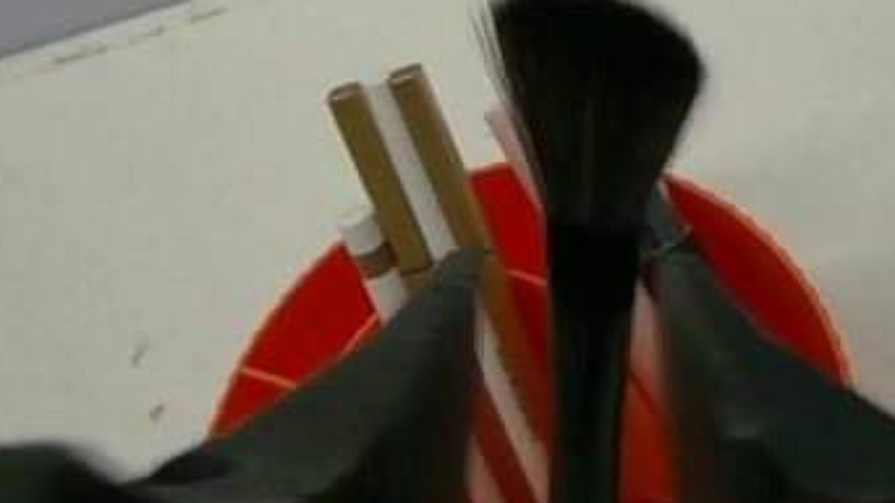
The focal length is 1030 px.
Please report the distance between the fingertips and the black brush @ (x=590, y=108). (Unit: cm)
~3.5 centimeters.
